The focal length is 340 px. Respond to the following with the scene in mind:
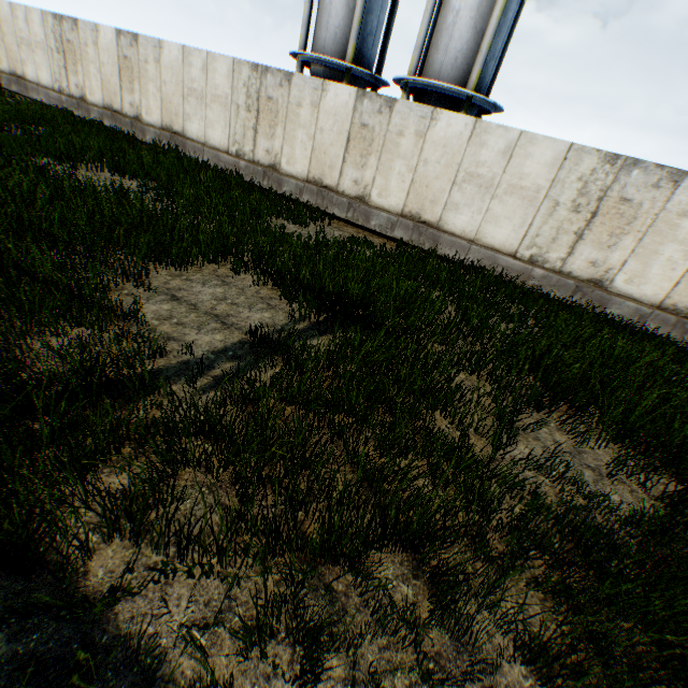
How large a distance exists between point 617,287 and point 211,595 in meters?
11.1

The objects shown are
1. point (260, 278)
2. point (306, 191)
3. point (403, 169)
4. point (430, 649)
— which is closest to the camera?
point (430, 649)

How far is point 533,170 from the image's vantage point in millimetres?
9016

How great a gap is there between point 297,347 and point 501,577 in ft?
10.3

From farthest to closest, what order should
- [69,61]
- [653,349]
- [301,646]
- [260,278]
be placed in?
[69,61], [653,349], [260,278], [301,646]

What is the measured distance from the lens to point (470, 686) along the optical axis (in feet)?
7.08

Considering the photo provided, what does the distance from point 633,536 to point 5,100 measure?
2309cm

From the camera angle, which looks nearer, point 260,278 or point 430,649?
point 430,649

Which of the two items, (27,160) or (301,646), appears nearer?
(301,646)

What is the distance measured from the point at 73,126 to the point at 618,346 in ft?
63.0

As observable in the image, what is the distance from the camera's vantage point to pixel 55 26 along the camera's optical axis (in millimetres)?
14945

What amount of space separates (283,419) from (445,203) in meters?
9.09

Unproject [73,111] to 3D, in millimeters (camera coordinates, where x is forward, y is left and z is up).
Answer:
(16234, 12759, 10984)

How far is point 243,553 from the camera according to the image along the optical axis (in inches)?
95.3

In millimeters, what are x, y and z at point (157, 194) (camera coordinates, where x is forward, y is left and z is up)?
(9234, 5007, 4026)

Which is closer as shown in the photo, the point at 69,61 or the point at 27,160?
the point at 27,160

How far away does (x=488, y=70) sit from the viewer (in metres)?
14.3

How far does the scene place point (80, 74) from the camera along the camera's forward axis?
50.2 ft

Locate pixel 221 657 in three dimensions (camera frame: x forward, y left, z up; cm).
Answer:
(199, 71, -181)

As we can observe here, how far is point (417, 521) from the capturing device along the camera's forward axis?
8.92ft

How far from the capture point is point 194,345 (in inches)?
170

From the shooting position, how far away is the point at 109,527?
226cm

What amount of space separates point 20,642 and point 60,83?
22913 millimetres
